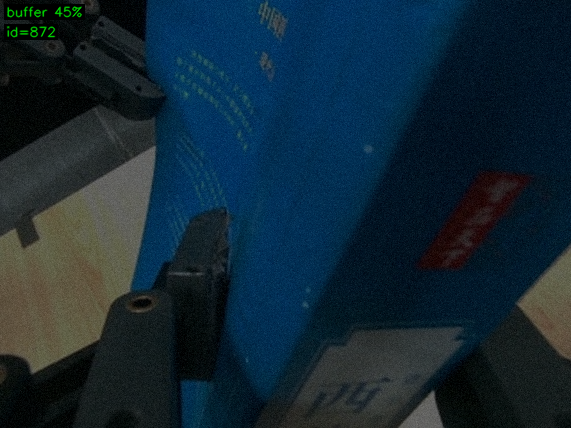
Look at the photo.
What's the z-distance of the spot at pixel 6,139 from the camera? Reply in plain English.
Approximately 1232 mm.
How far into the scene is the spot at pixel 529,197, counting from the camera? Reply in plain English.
Its depth is about 44 mm.
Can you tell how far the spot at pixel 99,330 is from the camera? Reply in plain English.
Maybe 351 mm.
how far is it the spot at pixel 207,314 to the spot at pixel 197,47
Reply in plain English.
Roughly 107 mm in a straight line.
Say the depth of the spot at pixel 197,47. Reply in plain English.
141 mm from the camera.
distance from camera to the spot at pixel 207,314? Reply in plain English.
The depth is 73 mm.
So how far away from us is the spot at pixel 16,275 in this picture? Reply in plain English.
About 401 mm.
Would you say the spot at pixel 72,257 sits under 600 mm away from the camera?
yes
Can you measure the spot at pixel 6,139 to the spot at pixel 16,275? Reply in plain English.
Looks like 1101 mm.
